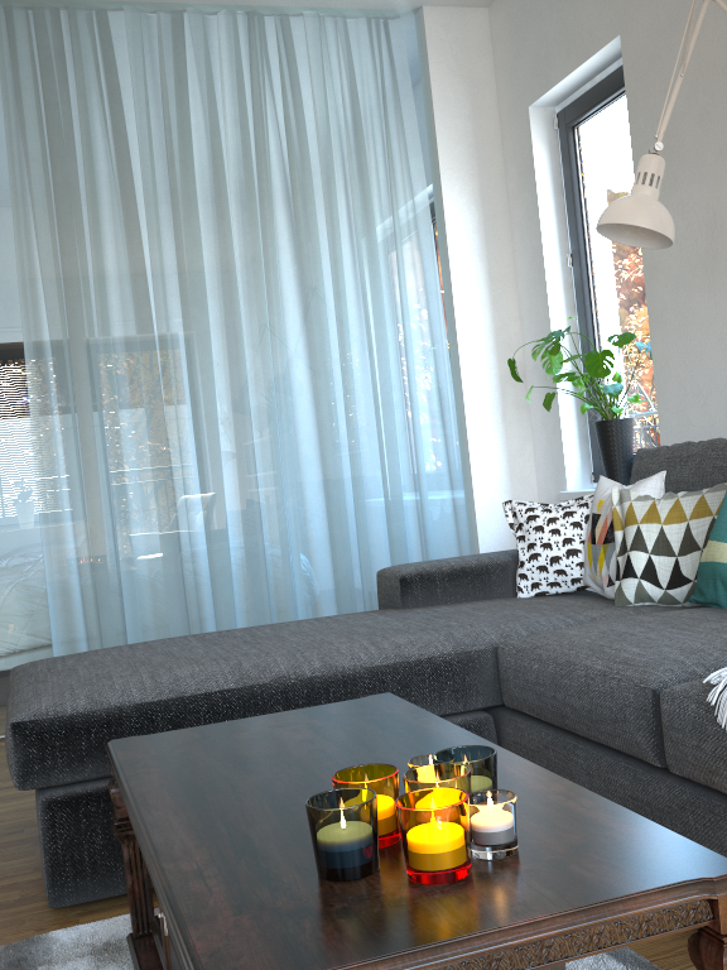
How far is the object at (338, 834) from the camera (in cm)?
122.8
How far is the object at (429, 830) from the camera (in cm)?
119.2
